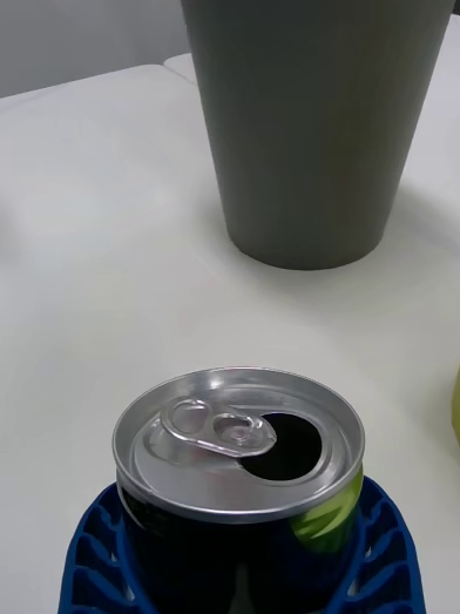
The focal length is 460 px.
The camera is separated from the gray bin at pixel [313, 98] by 0.299 m.
The extra depth of the spot at pixel [142, 162] over the spot at pixel [281, 78] is 0.290 m.
From the spot at pixel [142, 162] to the gray bin at pixel [313, 98] it is 0.332 m.
In this image, the spot at pixel [128, 162] is behind the spot at pixel [414, 412] by roughly 0.289 m.
A straight line from the spot at pixel [414, 412] to the spot at pixel [393, 275] would be 0.141 m long.
The actual distance between the spot at pixel [182, 298] and the spot at pixel [128, 162] is close to 0.274 m.
The spot at pixel [344, 188] appears at a camera distance of 0.351 m.
